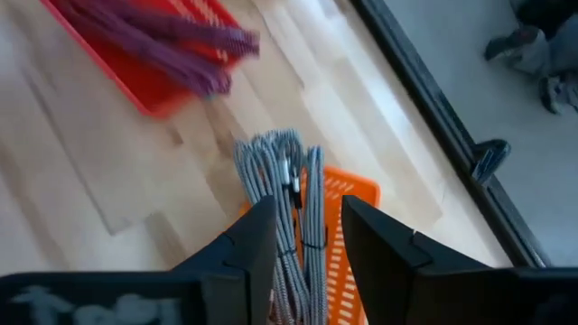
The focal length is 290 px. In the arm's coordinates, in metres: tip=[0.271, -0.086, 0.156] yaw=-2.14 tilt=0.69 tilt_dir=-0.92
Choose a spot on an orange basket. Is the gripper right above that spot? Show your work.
Orange basket: at (344, 184)
Going straight down, the gripper lands at: (247, 231)
Offset right in the image ≈ 0.079 m
Offset up in the image ≈ 0.040 m
Image right, in the arm's axes = (cos(yaw), sin(yaw)) = (cos(-2.14), sin(-2.14)) = (-0.539, -0.842)
Image up, in the arm's axes = (-sin(yaw), cos(yaw)) = (0.842, -0.539)
Move = offset right × image right + offset up × image up = 0.079 × (-0.539, -0.842) + 0.040 × (0.842, -0.539) = (-0.009, -0.088) m
Goal = tip + move = (0.271, -0.086) + (-0.009, -0.088) = (0.262, -0.174) m
Distance to move = √((-0.009)² + (-0.088)²) = 0.088 m
Lined up (within 0.02 m)? 0.088 ≥ 0.02, so no
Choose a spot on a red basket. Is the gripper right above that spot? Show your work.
Red basket: at (157, 94)
Going straight down, the gripper lands at: (247, 231)
Offset right in the image ≈ -0.090 m
Offset up in the image ≈ 0.122 m
Image right, in the arm's axes = (cos(yaw), sin(yaw)) = (cos(-2.14), sin(-2.14)) = (-0.539, -0.842)
Image up, in the arm's axes = (-sin(yaw), cos(yaw)) = (0.842, -0.539)
Move = offset right × image right + offset up × image up = -0.090 × (-0.539, -0.842) + 0.122 × (0.842, -0.539) = (0.151, 0.010) m
Goal = tip + move = (0.271, -0.086) + (0.151, 0.010) = (0.422, -0.076) m
Distance to move = √(0.151² + 0.010²) = 0.151 m
Lined up (within 0.02 m)? 0.151 ≥ 0.02, so no
